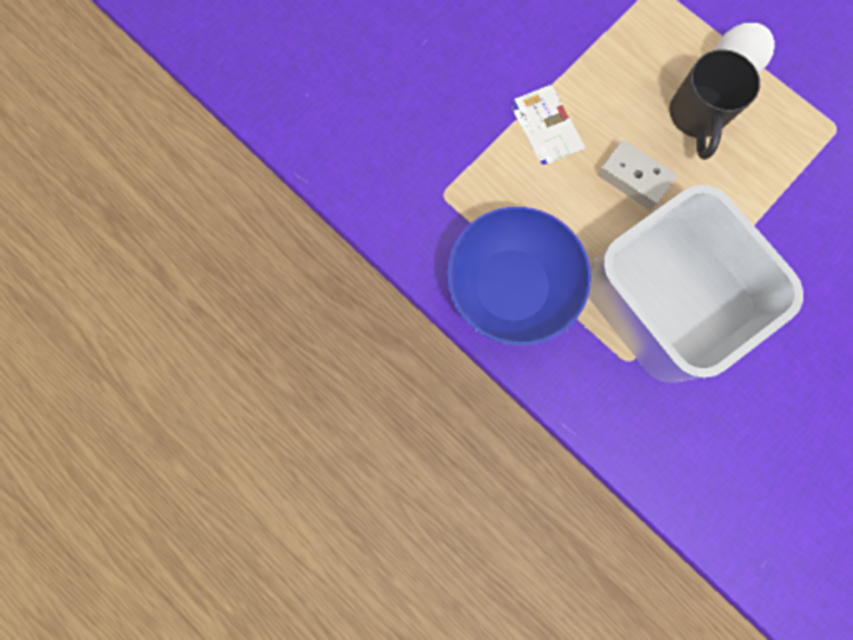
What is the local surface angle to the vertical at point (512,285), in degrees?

90

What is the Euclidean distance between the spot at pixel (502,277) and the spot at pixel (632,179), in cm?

18

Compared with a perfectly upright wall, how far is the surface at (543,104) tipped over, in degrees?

90

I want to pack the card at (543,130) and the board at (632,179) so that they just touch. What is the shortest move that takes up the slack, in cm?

3

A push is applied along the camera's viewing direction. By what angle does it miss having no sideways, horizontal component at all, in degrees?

11

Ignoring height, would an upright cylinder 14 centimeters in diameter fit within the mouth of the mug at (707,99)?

no

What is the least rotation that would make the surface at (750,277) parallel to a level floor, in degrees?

90

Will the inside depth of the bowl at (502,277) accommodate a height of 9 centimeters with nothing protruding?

no

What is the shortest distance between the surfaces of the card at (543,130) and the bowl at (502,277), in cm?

8

